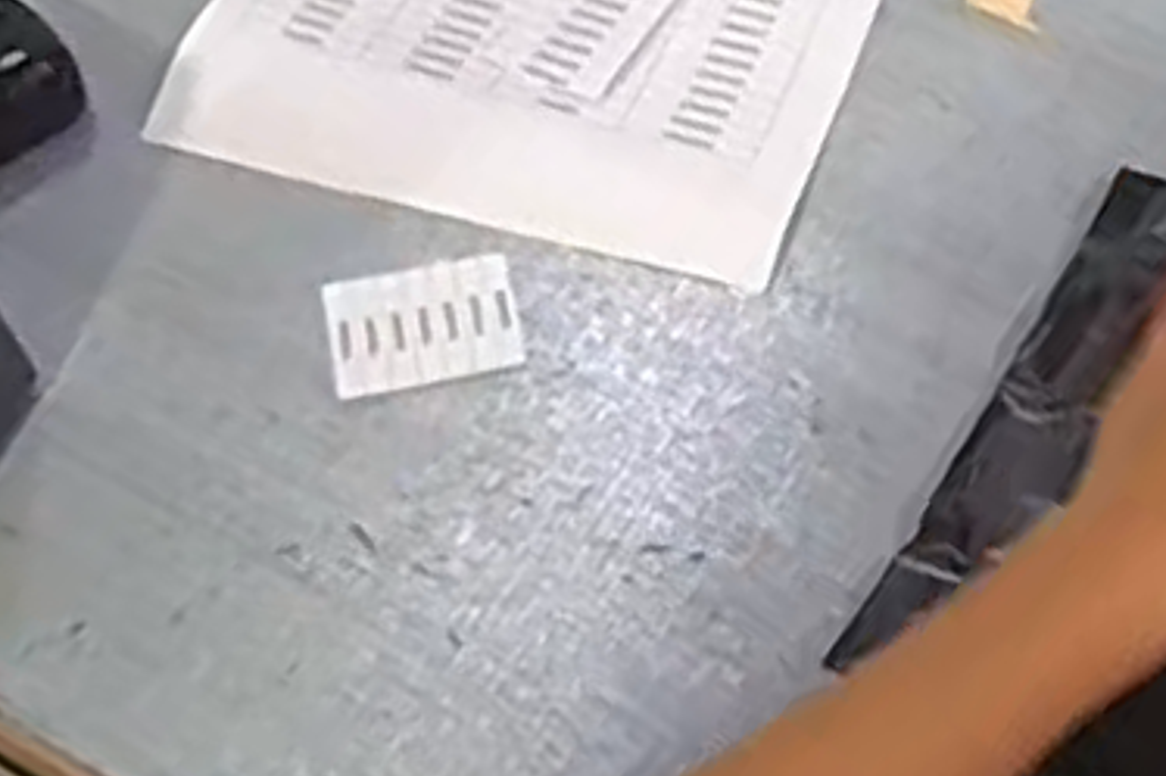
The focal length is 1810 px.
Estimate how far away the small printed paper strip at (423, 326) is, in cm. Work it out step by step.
Edges: (328, 344), (517, 307)
Actual span: about 5.8 cm
Span in pixels = sqrt((517 - 328)^2 + (344 - 307)^2) = 193 px
Depth = focal length * actual span / span in pixels = 1810 * 5.8 / 193 = 54.4 cm
